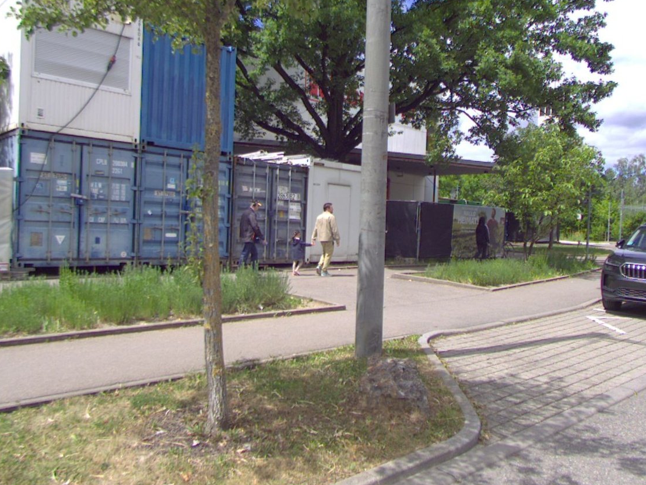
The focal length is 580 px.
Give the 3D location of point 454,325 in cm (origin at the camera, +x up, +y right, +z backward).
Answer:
(-110, 180, -795)

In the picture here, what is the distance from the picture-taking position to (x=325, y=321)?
305 inches

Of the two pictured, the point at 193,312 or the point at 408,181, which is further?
the point at 408,181

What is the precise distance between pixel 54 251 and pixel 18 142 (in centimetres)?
214

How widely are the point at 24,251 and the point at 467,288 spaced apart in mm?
8886

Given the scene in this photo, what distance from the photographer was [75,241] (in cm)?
1182

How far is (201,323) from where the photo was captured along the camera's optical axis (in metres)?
7.31

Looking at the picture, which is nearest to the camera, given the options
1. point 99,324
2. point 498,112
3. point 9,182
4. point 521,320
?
point 99,324

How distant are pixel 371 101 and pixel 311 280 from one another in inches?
280

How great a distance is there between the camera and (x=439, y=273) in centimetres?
1360

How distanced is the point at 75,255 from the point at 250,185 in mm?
4619

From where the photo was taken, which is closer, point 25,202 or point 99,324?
point 99,324

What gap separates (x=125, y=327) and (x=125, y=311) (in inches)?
13.9

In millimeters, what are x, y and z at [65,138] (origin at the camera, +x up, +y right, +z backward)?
(2016, -5172, -11557)

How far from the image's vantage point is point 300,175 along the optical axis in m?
15.8

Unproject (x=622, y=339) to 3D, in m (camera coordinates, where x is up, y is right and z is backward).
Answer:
(-1.26, 4.03, -7.83)

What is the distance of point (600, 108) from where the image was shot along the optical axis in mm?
18355

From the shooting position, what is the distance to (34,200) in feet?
36.9

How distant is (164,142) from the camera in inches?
512

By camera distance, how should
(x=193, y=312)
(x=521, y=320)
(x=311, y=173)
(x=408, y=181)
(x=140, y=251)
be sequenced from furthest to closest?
(x=408, y=181) → (x=311, y=173) → (x=140, y=251) → (x=521, y=320) → (x=193, y=312)

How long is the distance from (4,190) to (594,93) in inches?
674

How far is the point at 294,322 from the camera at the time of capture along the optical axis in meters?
7.52

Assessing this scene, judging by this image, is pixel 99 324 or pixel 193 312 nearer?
pixel 99 324
